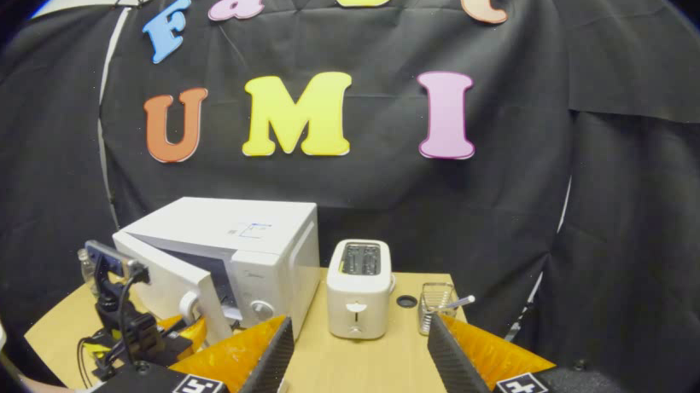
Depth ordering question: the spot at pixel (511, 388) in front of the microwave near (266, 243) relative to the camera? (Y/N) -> Y.
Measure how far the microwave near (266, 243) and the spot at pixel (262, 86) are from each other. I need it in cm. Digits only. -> 64.5
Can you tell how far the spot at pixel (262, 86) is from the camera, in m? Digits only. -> 0.807
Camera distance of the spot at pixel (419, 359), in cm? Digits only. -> 43.0
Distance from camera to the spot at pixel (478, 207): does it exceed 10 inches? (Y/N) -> Y.
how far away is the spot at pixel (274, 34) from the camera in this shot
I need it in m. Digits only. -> 0.746
